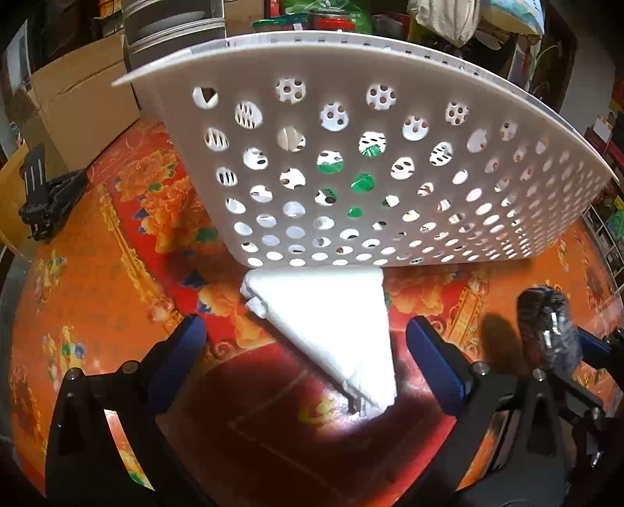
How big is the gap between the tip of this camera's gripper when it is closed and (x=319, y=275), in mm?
24

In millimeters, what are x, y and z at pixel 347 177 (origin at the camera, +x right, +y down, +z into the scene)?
(13, -22, 74)

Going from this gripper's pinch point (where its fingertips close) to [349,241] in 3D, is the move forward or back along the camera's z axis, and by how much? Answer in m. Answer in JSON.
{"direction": "back", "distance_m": 0.024}

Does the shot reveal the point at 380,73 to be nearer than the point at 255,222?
Yes

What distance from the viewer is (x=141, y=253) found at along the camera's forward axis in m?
0.156

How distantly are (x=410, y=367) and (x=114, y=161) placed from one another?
0.409m

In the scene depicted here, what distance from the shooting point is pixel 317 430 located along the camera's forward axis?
0.095 m

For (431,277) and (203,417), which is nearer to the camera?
(203,417)

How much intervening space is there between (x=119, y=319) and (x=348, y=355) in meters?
0.149

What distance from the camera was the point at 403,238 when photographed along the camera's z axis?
0.104m

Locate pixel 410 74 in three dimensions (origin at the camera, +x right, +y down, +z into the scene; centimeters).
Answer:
(2.5, -4.1, 4.2)

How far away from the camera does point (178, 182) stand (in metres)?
0.206

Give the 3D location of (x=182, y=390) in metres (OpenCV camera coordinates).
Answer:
(-0.068, 0.080, 0.103)

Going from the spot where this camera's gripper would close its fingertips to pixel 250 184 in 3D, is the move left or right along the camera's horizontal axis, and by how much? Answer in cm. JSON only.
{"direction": "left", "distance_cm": 1.8}

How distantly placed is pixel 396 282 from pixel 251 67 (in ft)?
0.458

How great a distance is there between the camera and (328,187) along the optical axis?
0.259ft

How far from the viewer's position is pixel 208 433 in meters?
0.090

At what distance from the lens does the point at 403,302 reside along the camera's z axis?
13.7 cm

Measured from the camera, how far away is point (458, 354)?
72 millimetres

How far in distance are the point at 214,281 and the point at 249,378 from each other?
0.065 meters

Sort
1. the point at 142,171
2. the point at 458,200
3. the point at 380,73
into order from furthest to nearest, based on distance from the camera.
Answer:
the point at 142,171
the point at 458,200
the point at 380,73

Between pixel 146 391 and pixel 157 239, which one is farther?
pixel 157 239

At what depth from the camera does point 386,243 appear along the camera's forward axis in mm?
109

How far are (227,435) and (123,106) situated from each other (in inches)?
19.71

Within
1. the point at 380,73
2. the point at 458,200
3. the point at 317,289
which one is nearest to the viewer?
the point at 380,73

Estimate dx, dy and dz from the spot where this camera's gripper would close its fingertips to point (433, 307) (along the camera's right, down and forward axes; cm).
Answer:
(8.2, 0.4, 0.3)

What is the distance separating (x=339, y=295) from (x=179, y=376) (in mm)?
81
